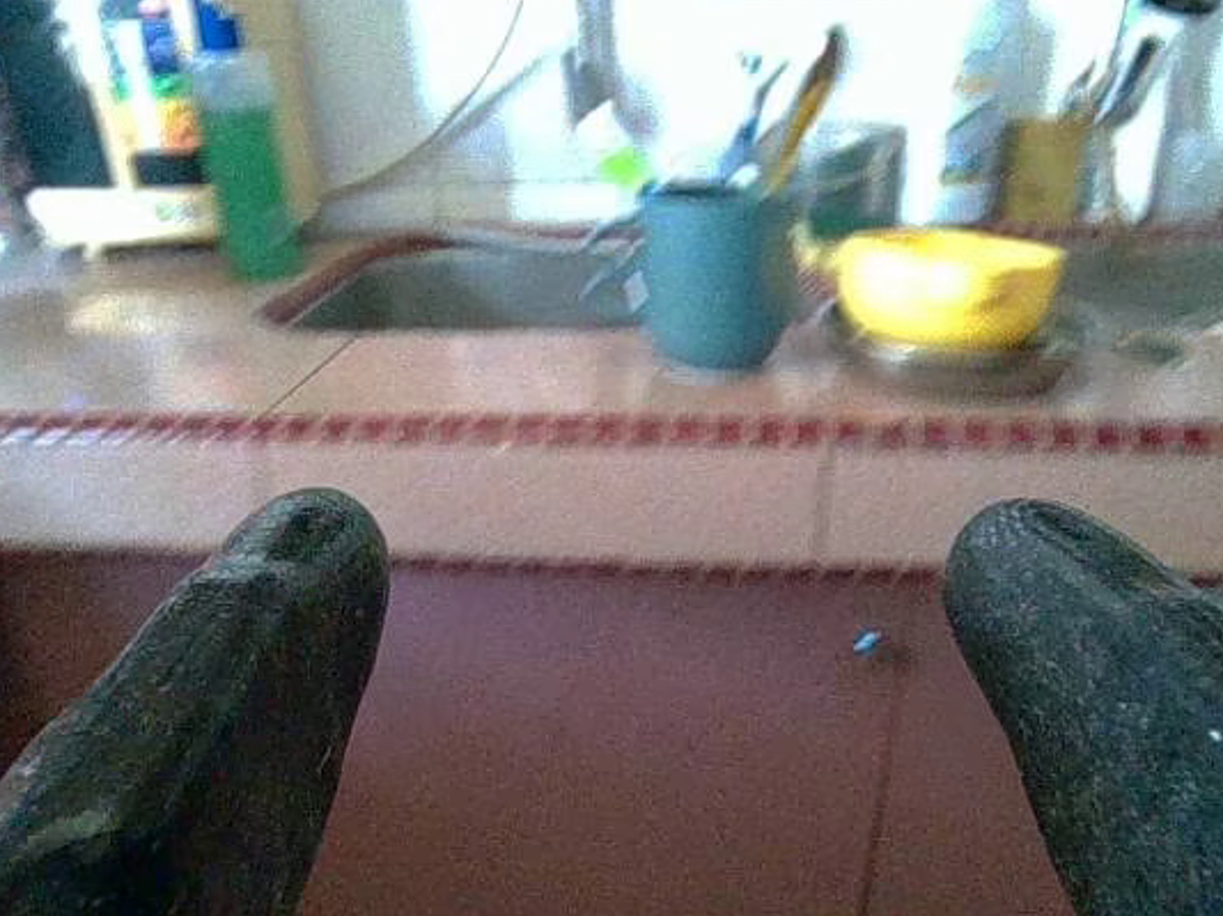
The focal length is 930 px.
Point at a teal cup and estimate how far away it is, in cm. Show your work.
Pixel: (717, 258)
Opposite edges: (643, 276), (795, 276)
Apparent size = 795 − 643 = 152 px
True size ≈ 8.1 cm
Depth = focal length × true size ÷ apparent size = 930 × 8.1 ÷ 152 = 49.6 cm
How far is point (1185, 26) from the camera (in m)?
0.784
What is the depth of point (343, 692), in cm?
8.7
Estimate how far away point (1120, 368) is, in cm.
49.4
